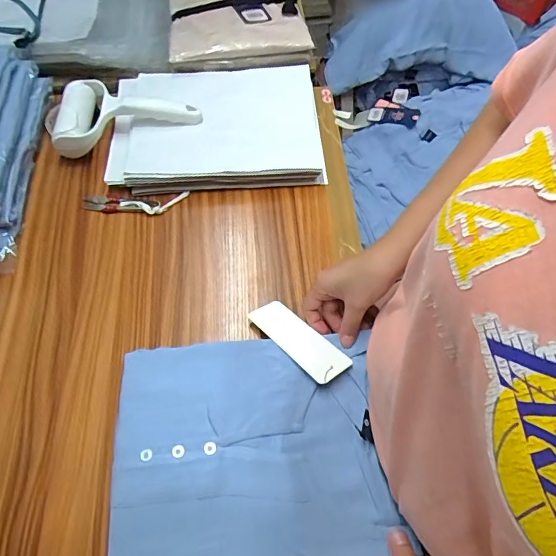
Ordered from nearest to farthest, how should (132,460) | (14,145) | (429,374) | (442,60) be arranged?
(429,374) → (132,460) → (14,145) → (442,60)

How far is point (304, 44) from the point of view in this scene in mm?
648

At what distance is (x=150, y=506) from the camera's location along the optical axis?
37.1 cm

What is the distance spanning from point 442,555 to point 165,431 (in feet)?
0.813

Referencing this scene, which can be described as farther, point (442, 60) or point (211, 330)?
point (442, 60)

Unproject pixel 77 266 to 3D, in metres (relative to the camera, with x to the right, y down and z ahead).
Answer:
(-0.246, -0.014, 0.526)

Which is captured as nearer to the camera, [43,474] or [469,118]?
[43,474]

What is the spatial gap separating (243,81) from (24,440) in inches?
21.26

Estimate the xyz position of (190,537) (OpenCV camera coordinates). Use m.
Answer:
(-0.073, 0.218, 0.360)

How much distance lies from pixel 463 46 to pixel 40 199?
99.3 cm

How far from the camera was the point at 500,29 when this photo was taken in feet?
3.305

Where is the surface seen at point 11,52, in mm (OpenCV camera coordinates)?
(-367, -310, 589)

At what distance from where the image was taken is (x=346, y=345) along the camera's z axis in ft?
1.489

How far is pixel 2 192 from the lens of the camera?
1.670ft

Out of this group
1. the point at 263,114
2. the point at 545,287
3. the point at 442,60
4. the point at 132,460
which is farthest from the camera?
the point at 442,60

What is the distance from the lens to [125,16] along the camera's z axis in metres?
0.668

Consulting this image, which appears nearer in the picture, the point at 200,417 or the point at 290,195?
the point at 200,417

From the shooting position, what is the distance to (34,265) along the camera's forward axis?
52.0cm

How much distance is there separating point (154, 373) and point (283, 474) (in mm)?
157

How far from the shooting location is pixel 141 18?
68.3 centimetres

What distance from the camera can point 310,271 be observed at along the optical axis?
0.524 m

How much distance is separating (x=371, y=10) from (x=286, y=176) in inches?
27.12

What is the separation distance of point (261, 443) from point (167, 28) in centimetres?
65.0
